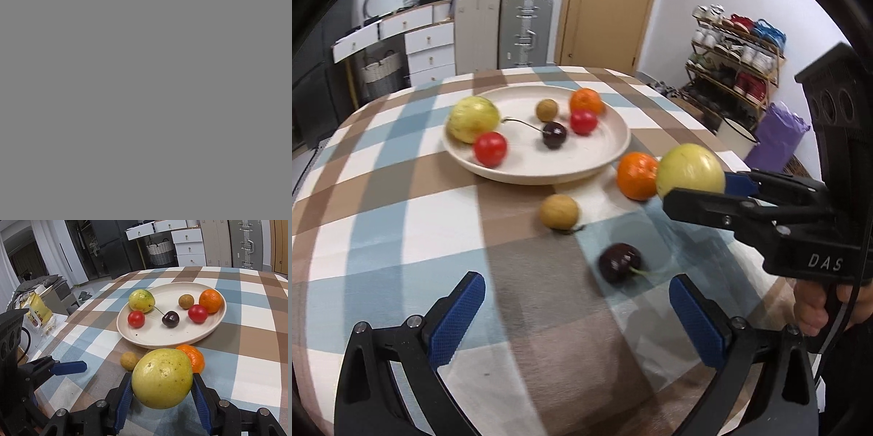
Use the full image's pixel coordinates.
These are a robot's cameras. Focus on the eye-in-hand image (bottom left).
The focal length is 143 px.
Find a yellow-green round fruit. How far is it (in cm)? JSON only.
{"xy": [161, 378], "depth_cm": 9.5}
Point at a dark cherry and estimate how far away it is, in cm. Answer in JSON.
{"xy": [170, 319], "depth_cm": 21.8}
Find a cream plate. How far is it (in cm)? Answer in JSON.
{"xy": [210, 330], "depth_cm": 17.2}
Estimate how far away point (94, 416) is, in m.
0.06
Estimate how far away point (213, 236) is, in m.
1.06
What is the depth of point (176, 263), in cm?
161.9
